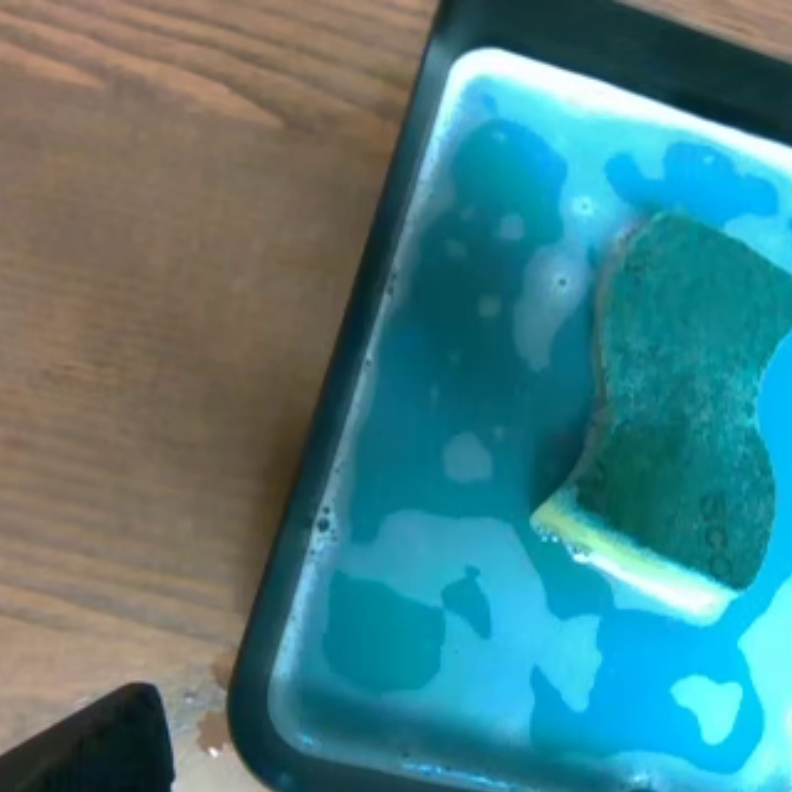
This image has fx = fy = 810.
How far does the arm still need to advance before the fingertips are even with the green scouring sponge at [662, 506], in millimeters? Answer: Close to 139 mm.
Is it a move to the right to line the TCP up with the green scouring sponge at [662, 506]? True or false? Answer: true
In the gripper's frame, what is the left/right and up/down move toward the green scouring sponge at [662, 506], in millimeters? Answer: The gripper should go 47 mm right and 51 mm down.
